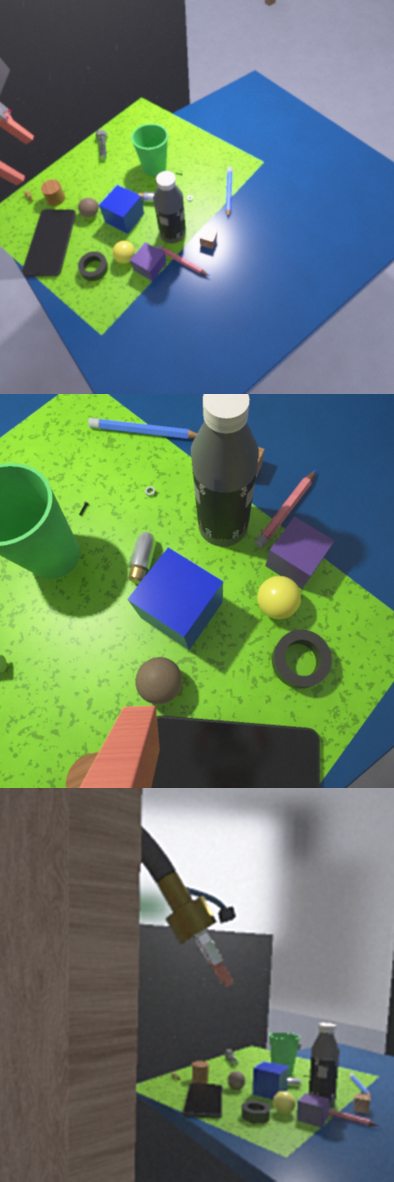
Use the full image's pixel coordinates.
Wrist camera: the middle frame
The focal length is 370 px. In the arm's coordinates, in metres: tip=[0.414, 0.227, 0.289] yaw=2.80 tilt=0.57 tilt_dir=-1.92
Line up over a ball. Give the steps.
Ball: pixel (159, 680)
Where the gripper would land: (240, 724)
Offset right in the picture ≈ -0.066 m
Offset up in the picture ≈ 0.036 m
Picture right, in the arm's axes = (cos(yaw), sin(yaw)) = (cos(2.80), sin(2.80)) = (-0.942, 0.335)
Picture up, in the arm's axes = (-sin(yaw), cos(yaw)) = (-0.335, -0.942)
Move = offset right · picture right + offset up · picture up = -0.066 · (-0.942, 0.335) + 0.036 · (-0.335, -0.942) = (0.050, -0.056) m
New position = tip + move = (0.414, 0.227) + (0.050, -0.056) = (0.464, 0.171) m
Length of the move = √(0.050² + (-0.056)²) = 0.075 m
Lined up to begin with (within 0.02 m)? 0.075 ≥ 0.02, so no
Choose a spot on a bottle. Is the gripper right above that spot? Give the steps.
Bottle: pixel (224, 469)
Where the gripper would land: (240, 724)
Offset right in the picture ≈ -0.009 m
Offset up in the picture ≈ 0.176 m
Picture right, in the arm's axes = (cos(yaw), sin(yaw)) = (cos(2.80), sin(2.80)) = (-0.942, 0.335)
Picture up, in the arm's axes = (-sin(yaw), cos(yaw)) = (-0.335, -0.942)
Move = offset right · picture right + offset up · picture up = -0.009 · (-0.942, 0.335) + 0.176 · (-0.335, -0.942) = (-0.050, -0.169) m
New position = tip + move = (0.414, 0.227) + (-0.050, -0.169) = (0.364, 0.058) m
Length of the move = √((-0.050)² + (-0.169)²) = 0.176 m
Lined up (within 0.02 m)? 0.176 ≥ 0.02, so no
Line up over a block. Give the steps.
Block: pixel (178, 598)
Where the gripper would land: (240, 724)
Offset right in the picture ≈ -0.048 m
Offset up in the picture ≈ 0.100 m
Picture right, in the arm's axes = (cos(yaw), sin(yaw)) = (cos(2.80), sin(2.80)) = (-0.942, 0.335)
Picture up, in the arm's axes = (-sin(yaw), cos(yaw)) = (-0.335, -0.942)
Move = offset right · picture right + offset up · picture up = -0.048 · (-0.942, 0.335) + 0.100 · (-0.335, -0.942) = (0.012, -0.110) m
New position = tip + move = (0.414, 0.227) + (0.012, -0.110) = (0.426, 0.117) m
Length of the move = √(0.012² + (-0.110)²) = 0.111 m
Lined up to begin with (within 0.02 m)? 0.111 ≥ 0.02, so no
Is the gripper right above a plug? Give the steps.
Plug: pixel (141, 556)
Where the gripper would land: (240, 724)
Offset right in the picture ≈ -0.087 m
Offset up in the picture ≈ 0.155 m
Picture right, in the arm's axes = (cos(yaw), sin(yaw)) = (cos(2.80), sin(2.80)) = (-0.942, 0.335)
Picture up, in the arm's axes = (-sin(yaw), cos(yaw)) = (-0.335, -0.942)
Move = offset right · picture right + offset up · picture up = -0.087 · (-0.942, 0.335) + 0.155 · (-0.335, -0.942) = (0.030, -0.175) m
New position = tip + move = (0.414, 0.227) + (0.030, -0.175) = (0.444, 0.052) m
Length of the move = √(0.030² + (-0.175)²) = 0.178 m
Lined up (within 0.02 m)? 0.178 ≥ 0.02, so no
